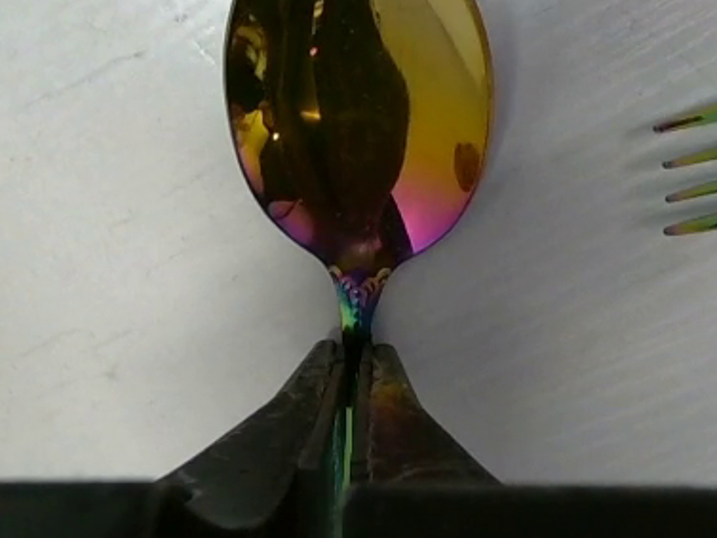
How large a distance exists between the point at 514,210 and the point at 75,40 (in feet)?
0.271

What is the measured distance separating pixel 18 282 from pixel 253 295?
48mm

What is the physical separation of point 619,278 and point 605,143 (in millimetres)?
26

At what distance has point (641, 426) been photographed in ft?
0.485

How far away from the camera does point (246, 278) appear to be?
145 millimetres

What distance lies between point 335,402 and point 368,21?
59mm

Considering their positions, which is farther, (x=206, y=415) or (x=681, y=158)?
(x=206, y=415)

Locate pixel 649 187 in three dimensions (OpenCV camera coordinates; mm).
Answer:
(51, -14, 129)

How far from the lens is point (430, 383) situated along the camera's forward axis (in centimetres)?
14.9

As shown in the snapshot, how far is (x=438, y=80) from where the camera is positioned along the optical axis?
0.119m

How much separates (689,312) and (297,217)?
0.245ft

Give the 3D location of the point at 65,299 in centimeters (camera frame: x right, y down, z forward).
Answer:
(-5.9, 0.6, 15.2)

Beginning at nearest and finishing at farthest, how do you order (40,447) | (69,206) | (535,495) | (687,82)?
(535,495), (687,82), (69,206), (40,447)

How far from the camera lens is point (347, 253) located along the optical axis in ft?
0.431

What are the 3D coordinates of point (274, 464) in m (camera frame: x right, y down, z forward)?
(-0.010, 0.022, 0.086)

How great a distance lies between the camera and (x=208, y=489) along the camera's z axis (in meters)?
0.077

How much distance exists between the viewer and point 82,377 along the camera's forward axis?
0.158 m

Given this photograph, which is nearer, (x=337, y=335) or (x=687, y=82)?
(x=687, y=82)

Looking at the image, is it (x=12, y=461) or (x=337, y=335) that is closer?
(x=337, y=335)

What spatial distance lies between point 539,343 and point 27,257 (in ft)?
0.334

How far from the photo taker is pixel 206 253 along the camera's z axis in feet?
0.473

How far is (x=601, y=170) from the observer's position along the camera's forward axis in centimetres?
12.9

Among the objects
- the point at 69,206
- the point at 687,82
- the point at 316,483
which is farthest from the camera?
the point at 69,206
